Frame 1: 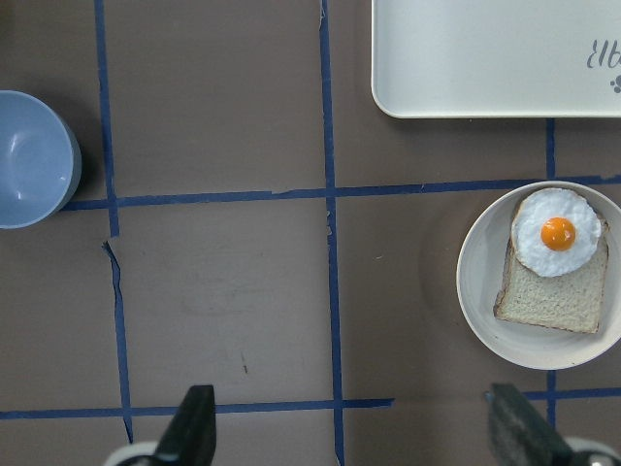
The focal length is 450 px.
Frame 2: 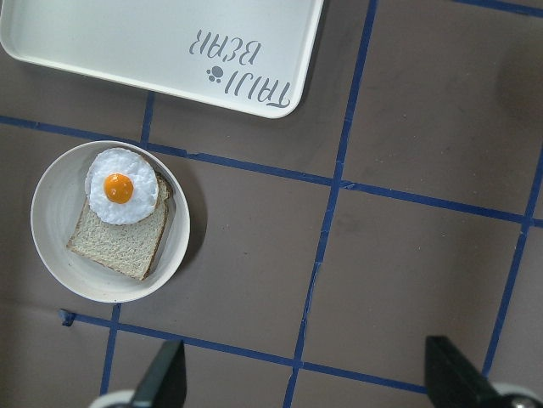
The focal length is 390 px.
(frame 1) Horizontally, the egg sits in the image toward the right.
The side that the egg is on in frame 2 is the left.
